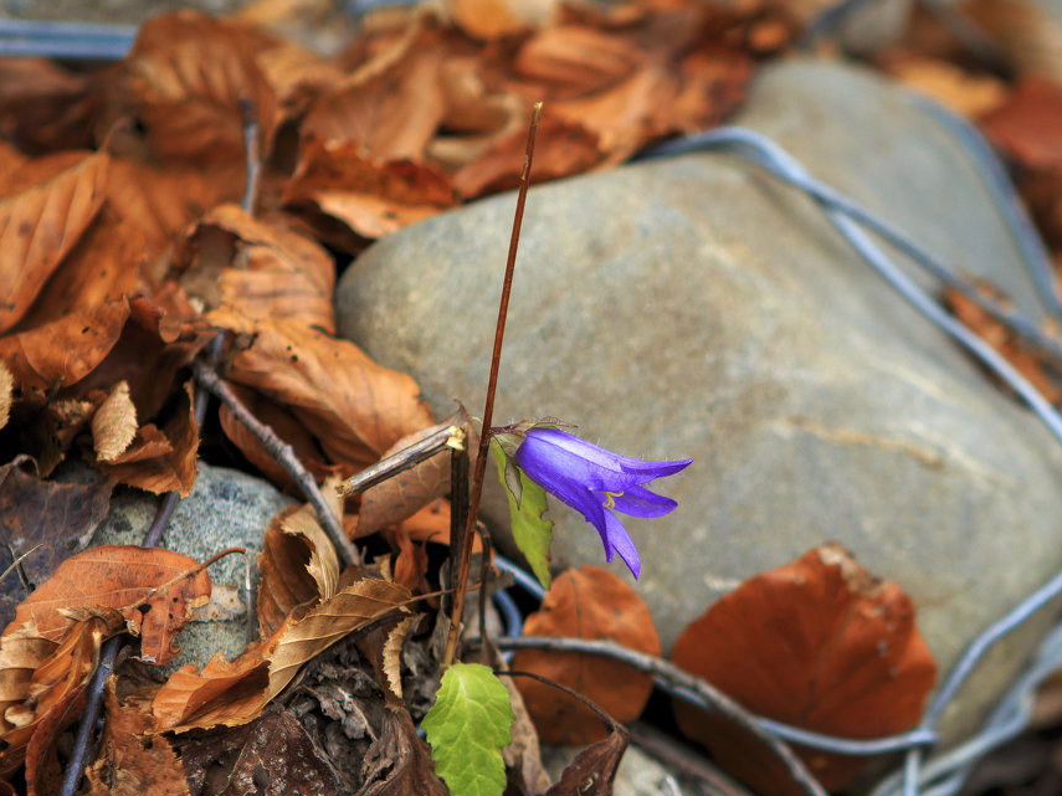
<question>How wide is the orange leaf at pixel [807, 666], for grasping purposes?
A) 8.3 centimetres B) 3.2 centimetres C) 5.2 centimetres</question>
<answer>C) 5.2 centimetres</answer>
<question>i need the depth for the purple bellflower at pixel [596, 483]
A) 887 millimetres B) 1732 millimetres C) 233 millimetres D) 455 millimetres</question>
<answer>C) 233 millimetres</answer>
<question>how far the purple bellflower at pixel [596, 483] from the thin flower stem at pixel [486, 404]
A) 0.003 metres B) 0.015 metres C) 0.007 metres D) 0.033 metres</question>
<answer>D) 0.033 metres</answer>
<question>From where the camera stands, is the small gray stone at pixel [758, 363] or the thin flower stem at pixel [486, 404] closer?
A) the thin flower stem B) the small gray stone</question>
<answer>A) the thin flower stem</answer>
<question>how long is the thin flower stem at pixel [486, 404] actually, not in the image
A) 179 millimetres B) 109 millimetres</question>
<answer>B) 109 millimetres</answer>
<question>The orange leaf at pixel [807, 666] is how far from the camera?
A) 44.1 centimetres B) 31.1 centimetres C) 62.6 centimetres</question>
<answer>B) 31.1 centimetres</answer>
